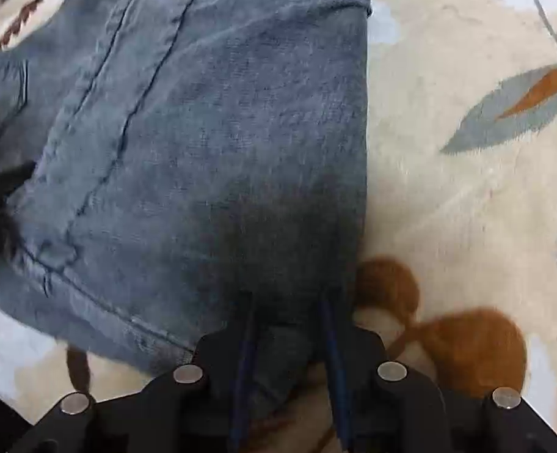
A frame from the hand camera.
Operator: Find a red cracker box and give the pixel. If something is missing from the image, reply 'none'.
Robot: none
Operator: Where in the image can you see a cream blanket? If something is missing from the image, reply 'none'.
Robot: <552, 139>
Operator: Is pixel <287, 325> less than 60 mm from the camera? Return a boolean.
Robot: False
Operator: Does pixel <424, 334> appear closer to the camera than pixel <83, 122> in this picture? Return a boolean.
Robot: True
